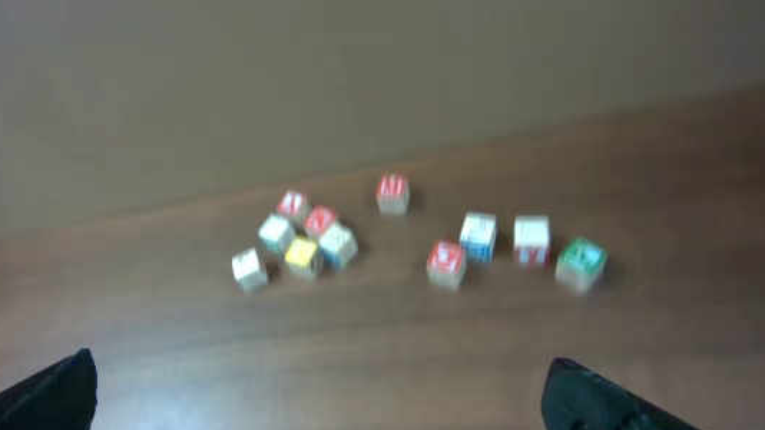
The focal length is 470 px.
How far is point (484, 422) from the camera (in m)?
0.38
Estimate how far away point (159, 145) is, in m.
0.59
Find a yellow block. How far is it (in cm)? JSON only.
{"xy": [302, 251], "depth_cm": 51.3}
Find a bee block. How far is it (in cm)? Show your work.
Location: (583, 258)
Edges: (569, 285), (592, 243)
Apparent span = sqrt((592 - 569)**2 + (285 - 243)**2) = 48 px
True span ~ 4.3 cm
Depth = focal length * true span / apparent span = 470 * 4.3 / 48 = 42.1 cm
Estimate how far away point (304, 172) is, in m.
0.63
